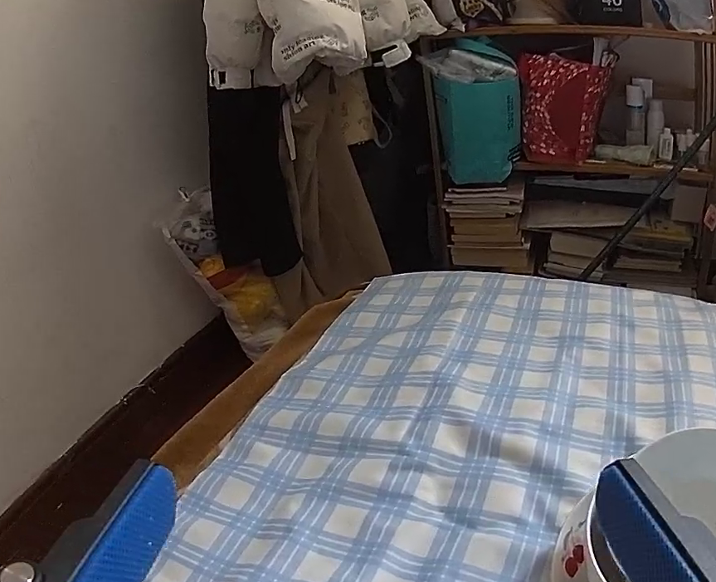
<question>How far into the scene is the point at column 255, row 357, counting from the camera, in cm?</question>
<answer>136.3 centimeters</answer>
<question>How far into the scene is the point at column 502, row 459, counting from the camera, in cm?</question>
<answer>39.4 centimeters</answer>
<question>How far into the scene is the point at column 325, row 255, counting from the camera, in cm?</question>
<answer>127.0 centimeters</answer>
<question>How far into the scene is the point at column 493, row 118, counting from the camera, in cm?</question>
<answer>105.2 centimeters</answer>
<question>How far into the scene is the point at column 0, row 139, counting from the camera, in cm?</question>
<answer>82.4 centimeters</answer>
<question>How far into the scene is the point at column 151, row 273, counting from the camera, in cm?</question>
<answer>121.0 centimeters</answer>
